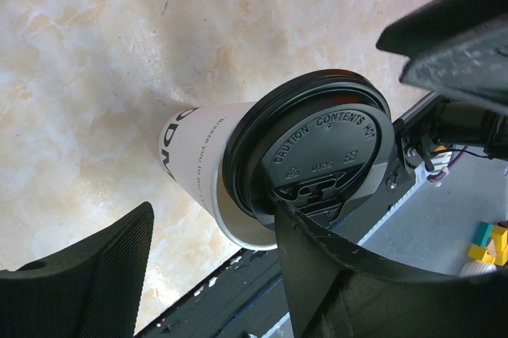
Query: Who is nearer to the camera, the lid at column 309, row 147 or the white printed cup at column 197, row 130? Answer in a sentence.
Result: Comparing the lid at column 309, row 147 and the white printed cup at column 197, row 130, the smaller distance from the camera belongs to the lid.
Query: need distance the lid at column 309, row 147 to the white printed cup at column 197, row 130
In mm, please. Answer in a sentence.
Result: The straight-line distance between the lid at column 309, row 147 and the white printed cup at column 197, row 130 is 72 mm.
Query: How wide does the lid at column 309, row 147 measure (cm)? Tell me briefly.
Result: The lid at column 309, row 147 is roughly 8.5 cm across.
